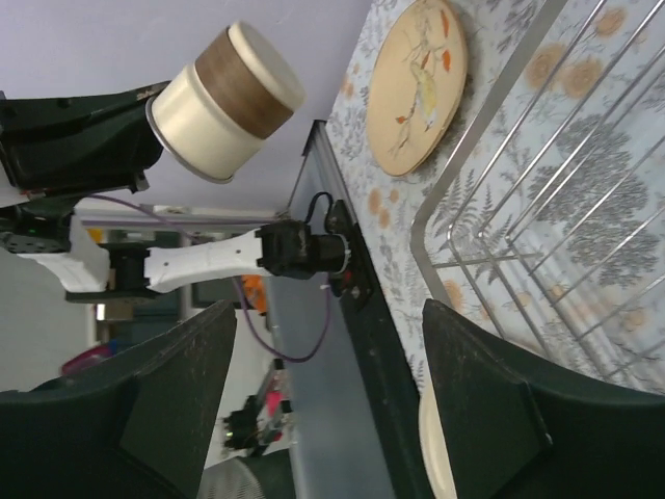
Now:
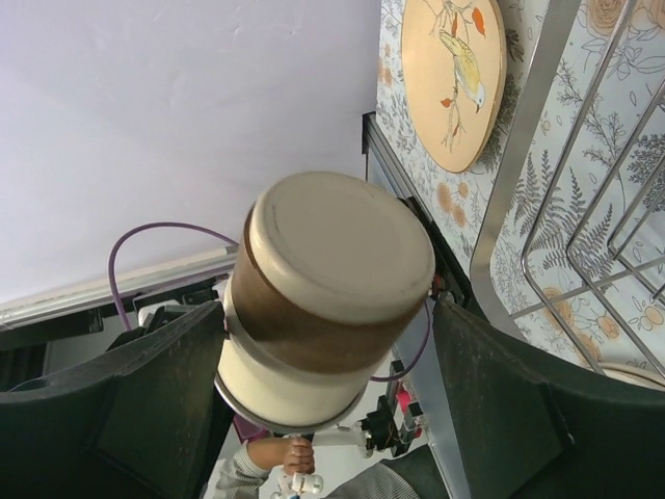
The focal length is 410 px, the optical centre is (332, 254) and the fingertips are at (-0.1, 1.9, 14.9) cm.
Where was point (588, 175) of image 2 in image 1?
[500, 191]
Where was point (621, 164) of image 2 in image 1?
[523, 185]
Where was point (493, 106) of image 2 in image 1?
[440, 129]
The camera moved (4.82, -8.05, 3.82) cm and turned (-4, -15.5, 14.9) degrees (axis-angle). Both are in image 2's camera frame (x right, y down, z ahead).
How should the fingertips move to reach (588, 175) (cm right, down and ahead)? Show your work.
Match in image 1: (500, 191)
Lens distortion: small
Corrected for the turn = (500, 191) rotated by (4, 15.5, -14.9) degrees = (621, 83)
Disparity in y = 83 - 175 = -92 px
Pixels from centre = 83 - 254 = -171 px
Depth = (focal length · move down - pixels from centre · move ahead) / disparity = (410 · (-8.05) - (-171) · 3.82) / (-92) = (-3300.5 - (-653.22)) / (-92) = -2647.28 / (-92) = 28.8 cm
Right of the camera ≈ 18.2 cm
Down from the camera ≈ -5.6 cm
Offset = (right, down, depth) - fingertips = (18.2, -5.6, 28.8) - (-0.1, 1.9, 14.9) = (18.3, -7.5, 13.9) cm
Would closing now pinch that exact spot? no
